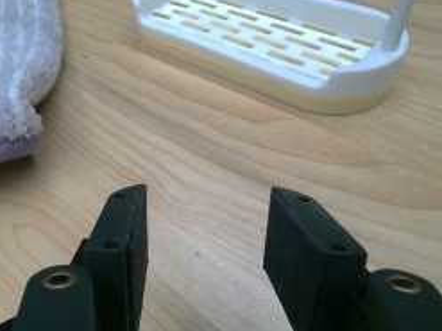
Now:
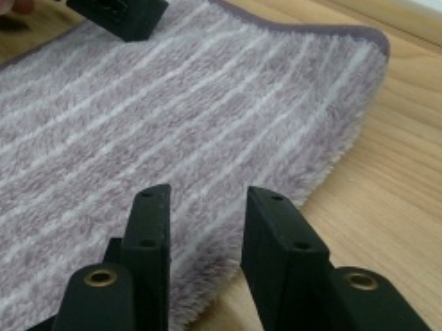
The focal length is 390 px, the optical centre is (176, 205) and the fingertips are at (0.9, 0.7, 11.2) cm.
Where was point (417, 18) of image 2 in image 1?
[273, 85]
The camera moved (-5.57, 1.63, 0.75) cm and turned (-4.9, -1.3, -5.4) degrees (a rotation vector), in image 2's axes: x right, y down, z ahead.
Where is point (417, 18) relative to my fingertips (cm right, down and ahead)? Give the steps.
Match in image 1: (273, 85)
Lens distortion: small
Without the rotation = (273, 85) rotated by (4.9, 1.3, 5.4) degrees = (298, 57)
Shift in x = 298 - 417 = -119 px
Pixels from centre = 298 - 176 = 122 px
Depth = (focal length * move right - pixels from centre * move ahead) / shift = (390 * (-5.57) - 122 * 0.75) / (-119) = (-2172.3 - 91.5) / (-119) = -2263.8 / (-119) = 19.0 cm
Right of the camera: about 11.9 cm
Down from the camera: about -9.2 cm
From the fingertips = (right, down, depth) - fingertips = (11.9, -9.2, 19.0) - (0.9, 0.7, 11.2) = (11.0, -9.9, 7.8) cm
Between the fingers? no
